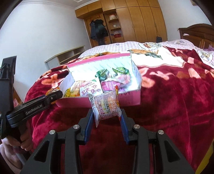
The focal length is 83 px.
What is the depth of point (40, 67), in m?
1.148
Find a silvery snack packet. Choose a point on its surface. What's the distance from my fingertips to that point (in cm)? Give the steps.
Where the fingertips would meet: pixel (107, 112), depth: about 12.9 cm
Silvery snack packet: pixel (105, 107), depth: about 10.7 cm
Forward = object depth - fingertip depth = 10.7 - 12.9 = -2.2 cm
Right of the fingertips: about -0.3 cm
Down from the fingertips: about -1.4 cm
Total distance = sqrt(forward^2 + right^2 + down^2) = sqrt((-2.2)^2 + (-0.3)^2 + (-1.4)^2) = 2.6 cm
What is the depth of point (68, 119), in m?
0.219
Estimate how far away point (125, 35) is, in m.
2.257
